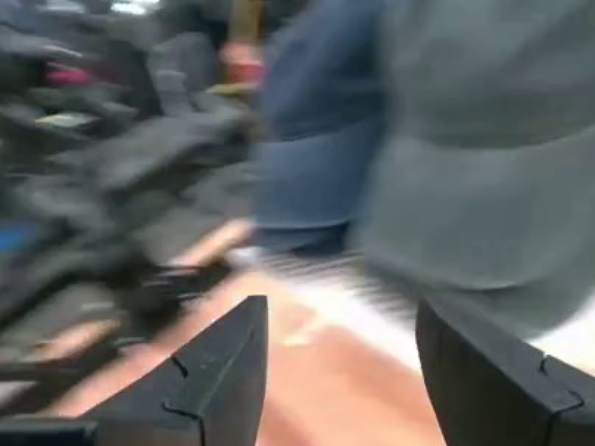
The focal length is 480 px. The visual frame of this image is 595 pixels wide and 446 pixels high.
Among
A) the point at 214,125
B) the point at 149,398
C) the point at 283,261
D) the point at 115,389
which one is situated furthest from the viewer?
the point at 214,125

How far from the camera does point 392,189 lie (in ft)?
0.996

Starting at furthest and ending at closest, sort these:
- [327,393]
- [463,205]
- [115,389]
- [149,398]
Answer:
[115,389], [327,393], [463,205], [149,398]

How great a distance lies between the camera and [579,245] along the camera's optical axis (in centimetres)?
26.8

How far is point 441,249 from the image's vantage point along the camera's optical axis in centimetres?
27.2

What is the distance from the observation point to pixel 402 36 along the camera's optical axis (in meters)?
0.276

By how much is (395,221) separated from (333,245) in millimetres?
84

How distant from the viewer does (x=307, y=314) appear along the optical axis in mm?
596

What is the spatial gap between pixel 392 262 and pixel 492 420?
0.216 metres

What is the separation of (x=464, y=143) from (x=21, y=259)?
104.4 cm

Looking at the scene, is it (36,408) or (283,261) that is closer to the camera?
(283,261)

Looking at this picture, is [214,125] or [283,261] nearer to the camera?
[283,261]

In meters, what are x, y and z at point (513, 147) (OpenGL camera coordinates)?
(0.116, 0.040, -0.254)

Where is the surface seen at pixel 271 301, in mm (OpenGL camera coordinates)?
(-35, -107, -654)

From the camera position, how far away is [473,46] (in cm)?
24.5

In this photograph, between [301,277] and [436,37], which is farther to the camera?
[301,277]

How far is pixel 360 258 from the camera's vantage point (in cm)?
31.3

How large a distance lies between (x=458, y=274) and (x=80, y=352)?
639mm

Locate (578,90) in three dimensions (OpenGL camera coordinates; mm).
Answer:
(139, 66, -235)

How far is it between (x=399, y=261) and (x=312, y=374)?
0.863ft

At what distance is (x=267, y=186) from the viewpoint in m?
0.424

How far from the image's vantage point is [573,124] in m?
0.244

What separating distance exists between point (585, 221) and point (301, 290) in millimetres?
205
